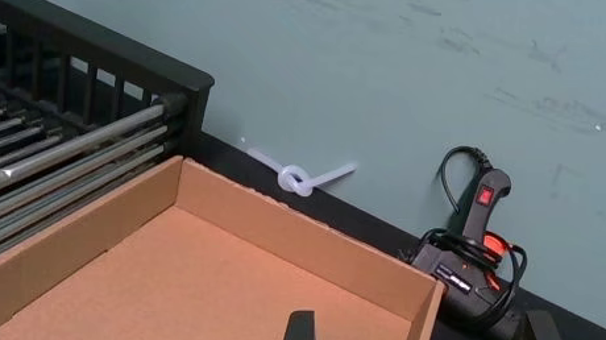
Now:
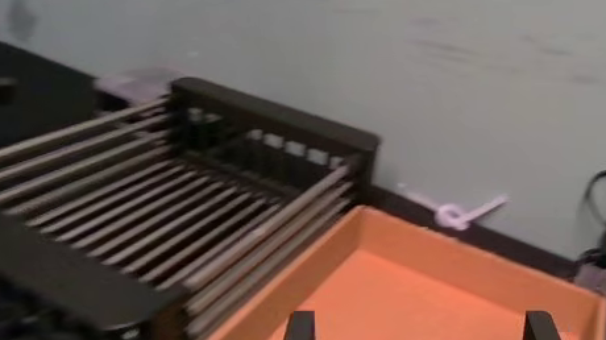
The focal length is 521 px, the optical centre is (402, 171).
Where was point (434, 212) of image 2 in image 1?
[276, 173]
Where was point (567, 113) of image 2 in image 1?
[429, 81]
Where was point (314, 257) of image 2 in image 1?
[103, 212]
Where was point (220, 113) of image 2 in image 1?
[5, 22]
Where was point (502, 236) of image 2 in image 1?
[347, 206]
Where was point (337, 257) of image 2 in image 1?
[142, 214]
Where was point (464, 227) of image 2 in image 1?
[307, 193]
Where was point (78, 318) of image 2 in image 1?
out of view
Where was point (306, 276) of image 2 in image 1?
[90, 234]
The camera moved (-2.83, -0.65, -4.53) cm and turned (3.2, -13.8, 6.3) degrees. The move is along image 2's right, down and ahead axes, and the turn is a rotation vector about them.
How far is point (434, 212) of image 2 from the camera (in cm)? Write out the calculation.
Match in image 1: (276, 173)
Lens distortion: small
Without the rotation = (276, 173) rotated by (-3.2, 13.8, -6.3) degrees = (406, 208)
Disparity in x = 406 − 434 = -28 px
Pixels from centre = 406 − 402 = 4 px
Depth = (focal length × move right − pixels from centre × move ahead) ÷ disparity = (521 × (-2.83) − 4 × (-4.53)) ÷ (-28) = (-1474.43 − (-18.12)) ÷ (-28) = -1456.31 ÷ (-28) = 52.0 cm
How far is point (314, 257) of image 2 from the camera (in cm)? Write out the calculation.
Match in image 1: (103, 212)
Lens distortion: small
Without the rotation = (103, 212) rotated by (-3.2, 13.8, -6.3) degrees = (257, 259)
Disparity in x = 257 − 314 = -57 px
Pixels from centre = 257 − 402 = -145 px
Depth = (focal length × move right − pixels from centre × move ahead) ÷ disparity = (521 × (-2.83) − (-145) × (-4.53)) ÷ (-57) = (-1474.43 − 656.85) ÷ (-57) = -2131.28 ÷ (-57) = 37.4 cm
